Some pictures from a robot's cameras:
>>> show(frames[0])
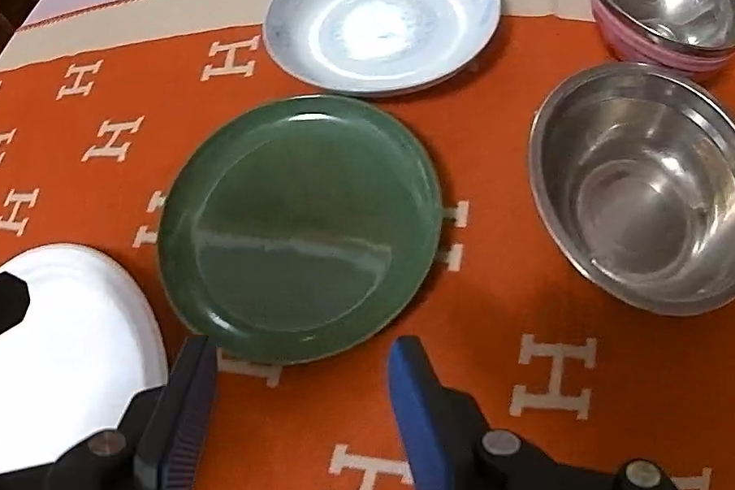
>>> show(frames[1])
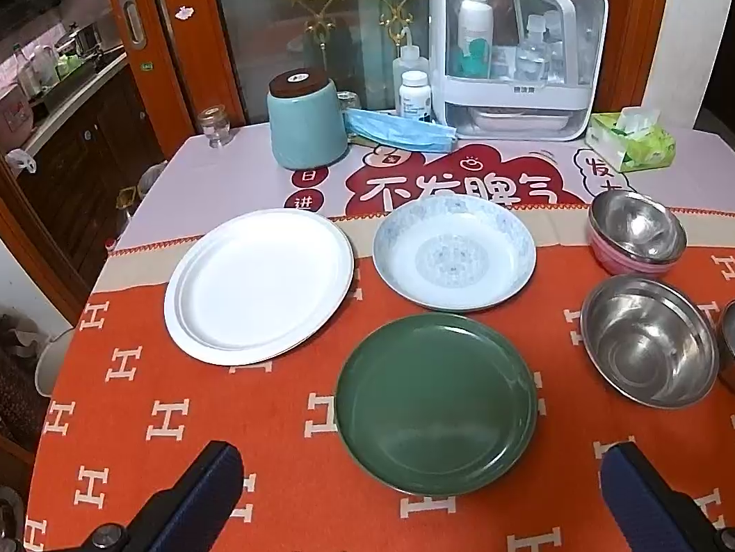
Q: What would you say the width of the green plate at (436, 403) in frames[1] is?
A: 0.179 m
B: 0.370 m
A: A
